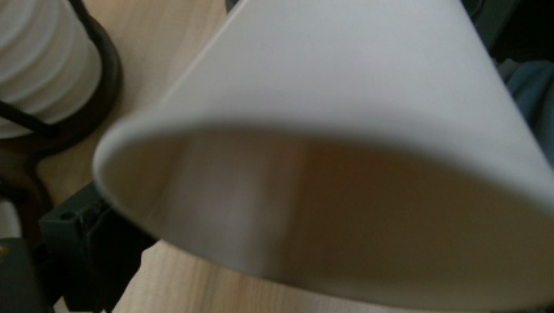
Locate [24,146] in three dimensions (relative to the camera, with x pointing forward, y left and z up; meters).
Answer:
(0.155, 0.140, 0.006)

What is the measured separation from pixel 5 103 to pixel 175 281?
0.118 m

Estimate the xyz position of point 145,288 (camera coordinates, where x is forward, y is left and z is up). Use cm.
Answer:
(15.5, 7.3, -7.3)

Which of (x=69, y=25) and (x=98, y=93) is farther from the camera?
(x=98, y=93)

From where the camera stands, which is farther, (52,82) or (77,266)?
(52,82)

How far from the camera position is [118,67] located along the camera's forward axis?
183 mm

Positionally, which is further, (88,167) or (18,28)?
(88,167)

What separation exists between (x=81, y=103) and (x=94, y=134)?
2.1 centimetres

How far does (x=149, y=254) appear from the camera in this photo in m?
0.161

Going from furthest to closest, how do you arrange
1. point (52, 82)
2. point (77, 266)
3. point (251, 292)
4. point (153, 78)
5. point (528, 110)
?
1. point (528, 110)
2. point (153, 78)
3. point (251, 292)
4. point (52, 82)
5. point (77, 266)

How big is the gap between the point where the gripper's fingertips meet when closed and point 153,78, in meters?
0.134

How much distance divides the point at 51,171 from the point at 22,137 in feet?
0.075

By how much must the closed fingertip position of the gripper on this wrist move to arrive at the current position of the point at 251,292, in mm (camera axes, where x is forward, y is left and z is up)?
(52, 25, -77)

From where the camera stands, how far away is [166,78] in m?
0.193

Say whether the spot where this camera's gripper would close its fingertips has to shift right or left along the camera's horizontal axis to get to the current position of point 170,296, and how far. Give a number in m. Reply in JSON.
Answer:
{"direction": "left", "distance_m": 0.069}

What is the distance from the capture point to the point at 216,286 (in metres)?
0.162

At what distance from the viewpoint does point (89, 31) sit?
167 mm

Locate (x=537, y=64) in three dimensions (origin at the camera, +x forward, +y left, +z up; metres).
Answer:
(0.259, -0.239, 0.085)

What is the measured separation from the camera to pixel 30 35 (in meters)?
0.119

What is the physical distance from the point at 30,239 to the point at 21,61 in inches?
3.48

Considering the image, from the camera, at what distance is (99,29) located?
181 millimetres

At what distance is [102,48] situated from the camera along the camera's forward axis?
179 mm

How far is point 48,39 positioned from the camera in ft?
0.419

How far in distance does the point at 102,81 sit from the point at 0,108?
5.7 centimetres

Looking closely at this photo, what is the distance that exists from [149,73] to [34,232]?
0.113 meters

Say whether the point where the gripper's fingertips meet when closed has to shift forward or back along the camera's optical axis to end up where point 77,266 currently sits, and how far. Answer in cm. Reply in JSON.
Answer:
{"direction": "back", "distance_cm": 5.5}

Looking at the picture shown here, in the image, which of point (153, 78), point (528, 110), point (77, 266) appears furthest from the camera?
point (528, 110)
